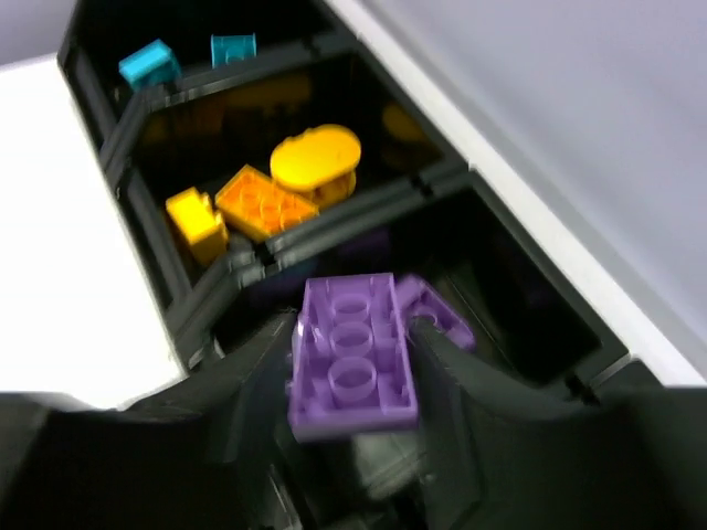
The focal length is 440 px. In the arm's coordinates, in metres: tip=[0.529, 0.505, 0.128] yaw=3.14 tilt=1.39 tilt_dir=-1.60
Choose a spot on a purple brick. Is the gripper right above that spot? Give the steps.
Purple brick: at (351, 387)
Going straight down, the gripper lands at: (350, 324)
Offset right in the picture ≈ 0.000 m
Offset up in the picture ≈ -0.024 m
Picture right, in the arm's axes = (cos(yaw), sin(yaw)) = (cos(3.14), sin(3.14)) = (-1.000, 0.002)
Picture up, in the arm's axes = (-sin(yaw), cos(yaw)) = (-0.002, -1.000)
Move = offset right × picture right + offset up × picture up = 0.000 × (-1.000, 0.002) + (-0.024) × (-0.002, -1.000) = (0.000, 0.024) m
Goal = tip + move = (0.529, 0.505) + (0.000, 0.024) = (0.529, 0.529) m
Distance to move = √(0.000² + 0.024²) = 0.024 m
Lined up (within 0.02 m)? 0.024 ≥ 0.02, so no
